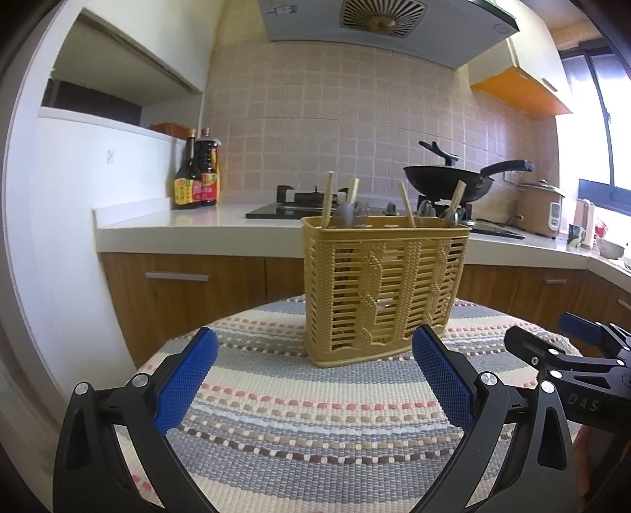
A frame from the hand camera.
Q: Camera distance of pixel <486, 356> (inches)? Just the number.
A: 9.3
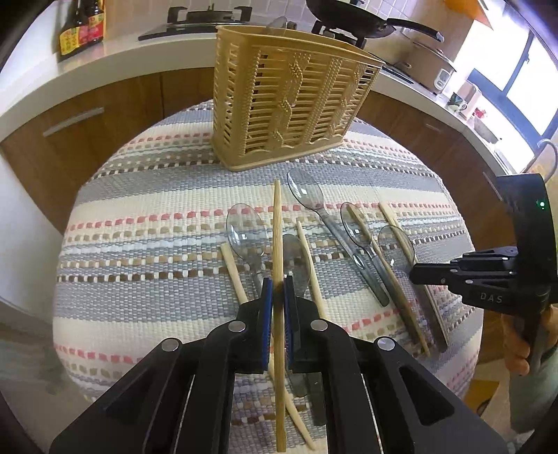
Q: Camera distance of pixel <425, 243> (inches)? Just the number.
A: 9.6
